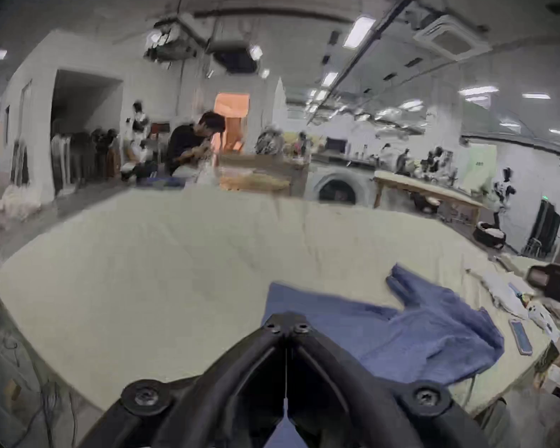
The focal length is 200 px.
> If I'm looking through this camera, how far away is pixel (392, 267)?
about 53.1 centimeters
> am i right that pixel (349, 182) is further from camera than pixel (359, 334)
yes
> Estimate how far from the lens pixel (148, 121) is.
about 300.0 centimeters
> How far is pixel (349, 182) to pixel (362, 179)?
about 11.5 centimeters
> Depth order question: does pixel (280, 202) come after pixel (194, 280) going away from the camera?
yes
